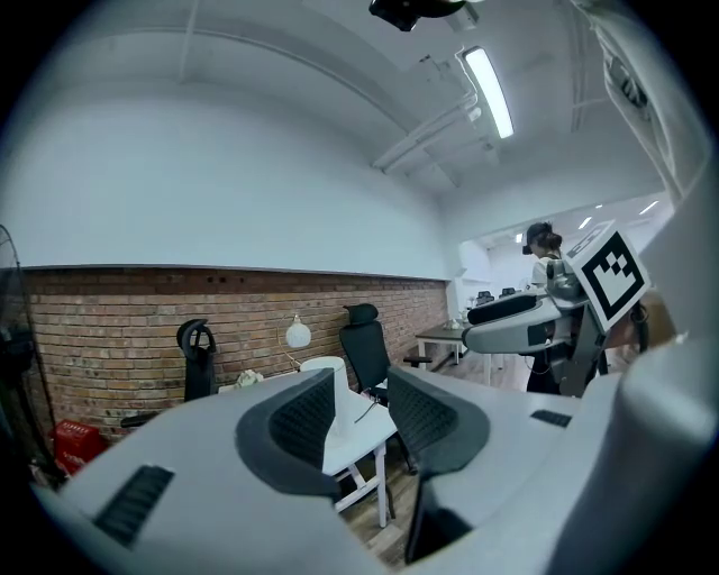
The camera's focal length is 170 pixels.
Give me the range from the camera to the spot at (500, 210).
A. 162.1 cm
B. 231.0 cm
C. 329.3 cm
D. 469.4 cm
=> B
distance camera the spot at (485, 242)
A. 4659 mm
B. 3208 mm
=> A
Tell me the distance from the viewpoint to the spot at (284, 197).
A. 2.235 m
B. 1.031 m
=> B
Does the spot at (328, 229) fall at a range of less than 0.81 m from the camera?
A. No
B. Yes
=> A
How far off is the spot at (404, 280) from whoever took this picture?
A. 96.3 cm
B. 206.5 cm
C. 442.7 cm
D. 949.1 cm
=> B
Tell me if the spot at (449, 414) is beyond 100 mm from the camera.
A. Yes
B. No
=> B
